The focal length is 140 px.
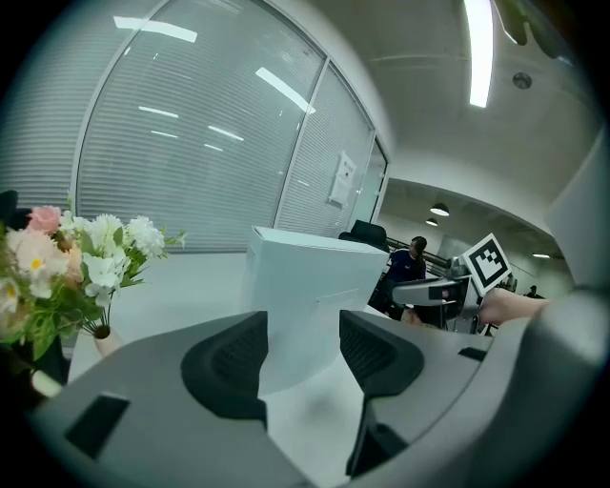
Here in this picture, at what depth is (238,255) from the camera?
82.5 centimetres

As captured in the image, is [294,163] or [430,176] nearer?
[294,163]

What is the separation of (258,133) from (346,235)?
1.107 meters

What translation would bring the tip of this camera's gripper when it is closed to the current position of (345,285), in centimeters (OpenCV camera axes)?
(4.1, -0.2, 5.5)

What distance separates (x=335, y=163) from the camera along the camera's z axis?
49.24 inches

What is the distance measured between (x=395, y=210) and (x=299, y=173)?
515.2 centimetres

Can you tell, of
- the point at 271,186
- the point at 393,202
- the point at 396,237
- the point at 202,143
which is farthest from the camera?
the point at 396,237

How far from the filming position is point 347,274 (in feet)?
0.520

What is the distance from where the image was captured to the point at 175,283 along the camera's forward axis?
425mm

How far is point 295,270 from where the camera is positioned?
0.129 metres

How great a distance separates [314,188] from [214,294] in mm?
1048

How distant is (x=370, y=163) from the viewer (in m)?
1.871

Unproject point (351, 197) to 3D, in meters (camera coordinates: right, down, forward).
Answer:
(0.576, -0.548, 1.688)

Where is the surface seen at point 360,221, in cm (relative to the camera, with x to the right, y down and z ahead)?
(55.5, -20.3, 136.1)

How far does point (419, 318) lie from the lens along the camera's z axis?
187mm

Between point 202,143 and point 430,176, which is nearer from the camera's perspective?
point 202,143

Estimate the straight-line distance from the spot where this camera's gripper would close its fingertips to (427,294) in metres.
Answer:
0.176

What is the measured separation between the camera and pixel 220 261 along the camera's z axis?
69.4cm

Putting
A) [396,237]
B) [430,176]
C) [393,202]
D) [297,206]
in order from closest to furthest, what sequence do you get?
[297,206]
[430,176]
[393,202]
[396,237]

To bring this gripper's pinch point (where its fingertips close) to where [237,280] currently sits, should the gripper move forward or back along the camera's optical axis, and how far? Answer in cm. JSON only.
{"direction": "forward", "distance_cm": 47.8}

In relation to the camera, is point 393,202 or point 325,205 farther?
point 393,202

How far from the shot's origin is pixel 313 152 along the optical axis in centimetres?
101.9

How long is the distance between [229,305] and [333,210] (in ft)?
4.313

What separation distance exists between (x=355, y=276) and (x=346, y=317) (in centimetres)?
9.1

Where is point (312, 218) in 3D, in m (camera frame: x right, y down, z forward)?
(0.070, -0.213, 1.294)

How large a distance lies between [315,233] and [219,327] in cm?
136.3

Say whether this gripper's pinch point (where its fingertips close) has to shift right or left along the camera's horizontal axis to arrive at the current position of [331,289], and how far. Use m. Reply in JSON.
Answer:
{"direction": "right", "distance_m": 0.022}
